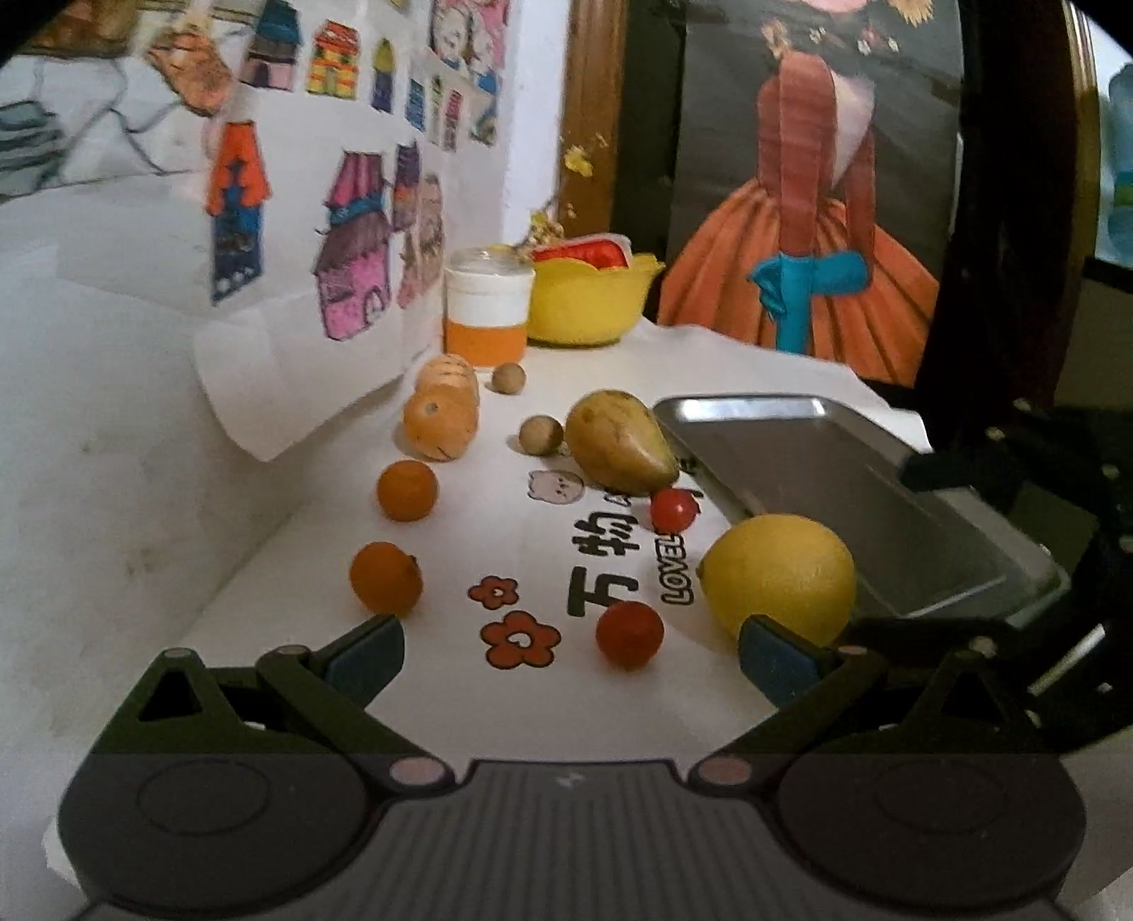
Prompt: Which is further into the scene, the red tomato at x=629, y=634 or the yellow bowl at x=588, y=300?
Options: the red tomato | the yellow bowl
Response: the yellow bowl

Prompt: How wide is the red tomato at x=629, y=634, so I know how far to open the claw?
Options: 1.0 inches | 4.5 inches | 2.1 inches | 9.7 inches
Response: 1.0 inches

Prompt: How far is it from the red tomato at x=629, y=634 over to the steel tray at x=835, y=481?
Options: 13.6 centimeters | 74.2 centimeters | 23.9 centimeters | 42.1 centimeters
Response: 23.9 centimeters

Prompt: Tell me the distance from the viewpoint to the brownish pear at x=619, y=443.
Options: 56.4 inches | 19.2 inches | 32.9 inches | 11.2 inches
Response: 11.2 inches

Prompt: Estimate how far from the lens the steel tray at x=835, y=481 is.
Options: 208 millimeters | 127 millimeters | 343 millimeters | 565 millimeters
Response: 343 millimeters

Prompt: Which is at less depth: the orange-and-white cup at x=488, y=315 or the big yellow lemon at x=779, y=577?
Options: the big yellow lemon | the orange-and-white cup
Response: the big yellow lemon

